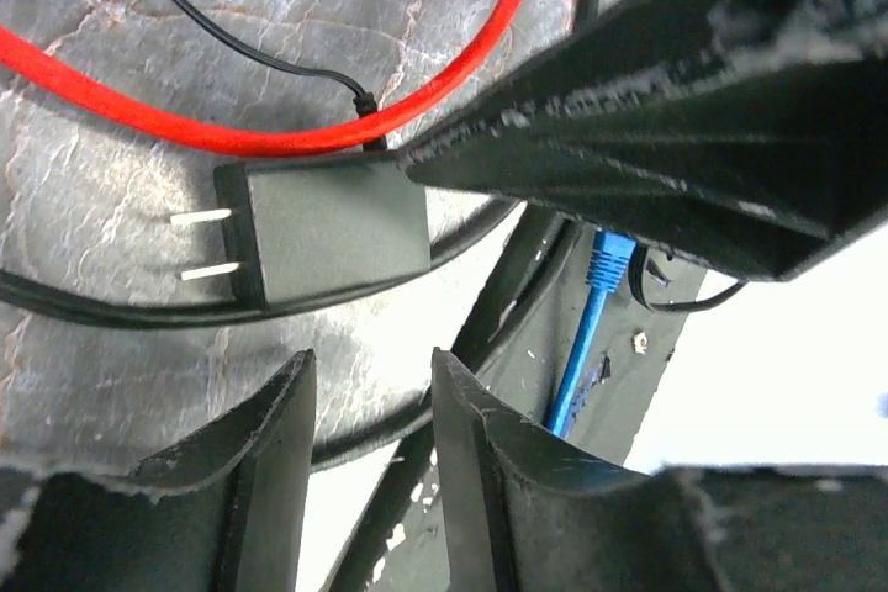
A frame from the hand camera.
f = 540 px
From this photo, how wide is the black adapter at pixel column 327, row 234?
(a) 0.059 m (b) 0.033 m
b
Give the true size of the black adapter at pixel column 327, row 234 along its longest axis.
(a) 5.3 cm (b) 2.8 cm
a
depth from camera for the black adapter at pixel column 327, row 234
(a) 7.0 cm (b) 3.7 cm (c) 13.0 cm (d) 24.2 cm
c
